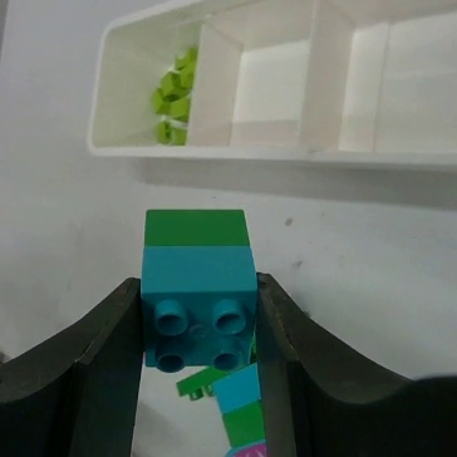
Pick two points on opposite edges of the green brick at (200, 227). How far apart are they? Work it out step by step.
True span ~ 3.2 cm
Edge pixels: (144, 228), (246, 227)
Span in the image = sqrt((246 - 144)**2 + (228 - 227)**2) = 102 px
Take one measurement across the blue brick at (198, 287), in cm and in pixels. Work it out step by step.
True span ~ 3.5 cm
Edge pixels: (198, 246), (198, 365)
Span in the image = 365 - 246 = 119 px
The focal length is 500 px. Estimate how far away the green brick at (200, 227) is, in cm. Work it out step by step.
Distance from the camera = focal length * true span / span in the image = 500 * 3.2 / 102 = 15.7 cm
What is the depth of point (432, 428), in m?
0.035
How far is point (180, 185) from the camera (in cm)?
38.3
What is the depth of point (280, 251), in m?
0.309
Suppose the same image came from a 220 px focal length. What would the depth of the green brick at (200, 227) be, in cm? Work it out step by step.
Distance from the camera = focal length * true span / span in the image = 220 * 3.2 / 102 = 6.9 cm
